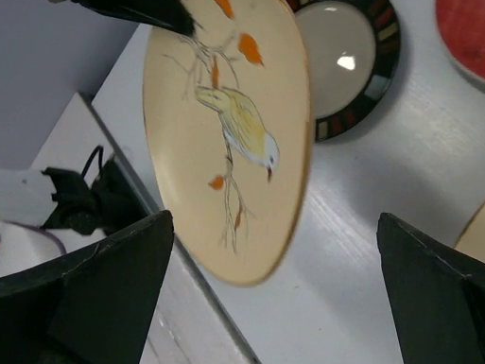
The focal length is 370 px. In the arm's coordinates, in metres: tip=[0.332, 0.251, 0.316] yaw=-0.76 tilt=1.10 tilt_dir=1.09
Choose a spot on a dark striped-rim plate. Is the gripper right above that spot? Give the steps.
Dark striped-rim plate: at (386, 43)
Going straight down, the gripper lands at: (419, 226)
Gap right in the picture ≈ -0.022 m
Gap up in the picture ≈ 0.210 m
Picture right, in the arm's axes = (cos(yaw), sin(yaw)) = (cos(-0.76), sin(-0.76)) = (0.725, -0.689)
Picture up, in the arm's axes = (-sin(yaw), cos(yaw)) = (0.689, 0.725)
Move = gap right × picture right + gap up × picture up = -0.022 × (0.725, -0.689) + 0.210 × (0.689, 0.725) = (0.129, 0.167) m
New position = tip + move = (0.332, 0.251) + (0.129, 0.167) = (0.461, 0.418) m
Length of the move = √(0.129² + 0.167²) = 0.211 m
Lined up (within 0.02 m)? 0.211 ≥ 0.02, so no
